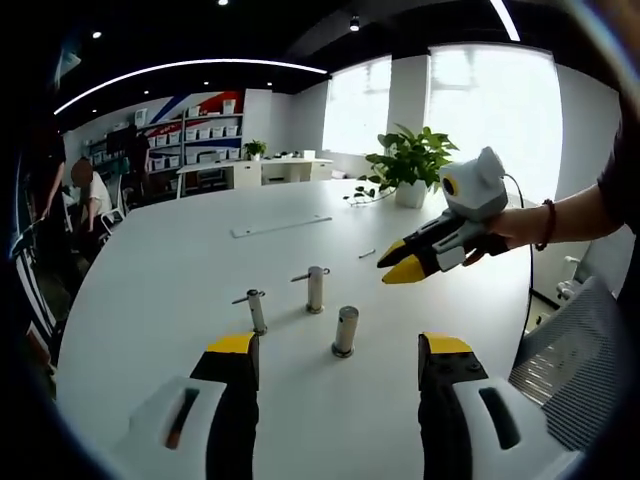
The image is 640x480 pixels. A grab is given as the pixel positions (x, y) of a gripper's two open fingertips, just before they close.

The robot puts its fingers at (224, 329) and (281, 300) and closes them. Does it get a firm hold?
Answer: Yes

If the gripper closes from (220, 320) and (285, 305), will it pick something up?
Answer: Yes

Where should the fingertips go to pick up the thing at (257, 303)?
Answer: [[247, 325], [265, 304]]

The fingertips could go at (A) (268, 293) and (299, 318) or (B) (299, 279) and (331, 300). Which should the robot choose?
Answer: B

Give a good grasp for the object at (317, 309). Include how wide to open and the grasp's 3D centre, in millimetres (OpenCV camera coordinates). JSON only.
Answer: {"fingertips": [[284, 294], [337, 287]], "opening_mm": 72, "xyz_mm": [-29, 61, 269]}

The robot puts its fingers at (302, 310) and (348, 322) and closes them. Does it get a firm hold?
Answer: No

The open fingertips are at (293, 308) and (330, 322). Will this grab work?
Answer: No

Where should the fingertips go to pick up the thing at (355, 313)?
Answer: [[322, 323], [370, 337]]

